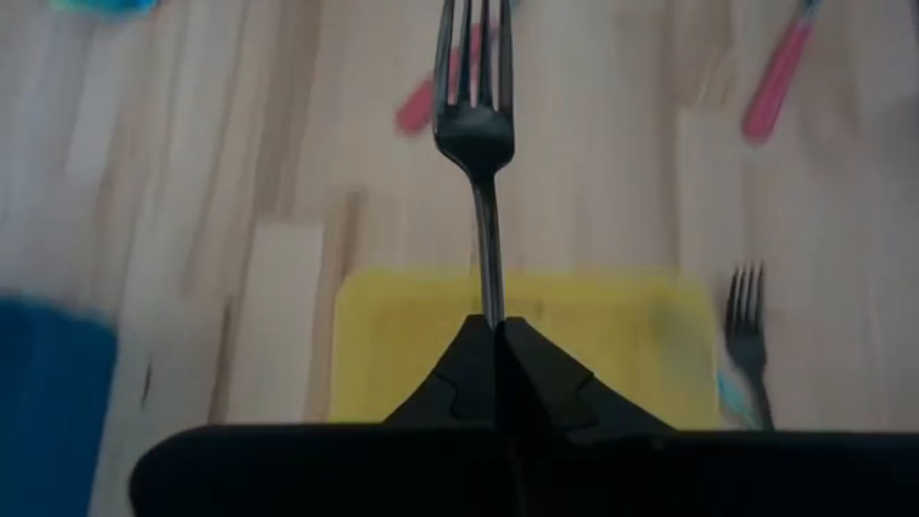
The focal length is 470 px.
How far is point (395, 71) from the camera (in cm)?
31.3
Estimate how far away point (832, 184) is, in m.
0.33
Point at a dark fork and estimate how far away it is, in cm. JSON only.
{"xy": [744, 338], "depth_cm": 29.8}
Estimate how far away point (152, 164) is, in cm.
28.8
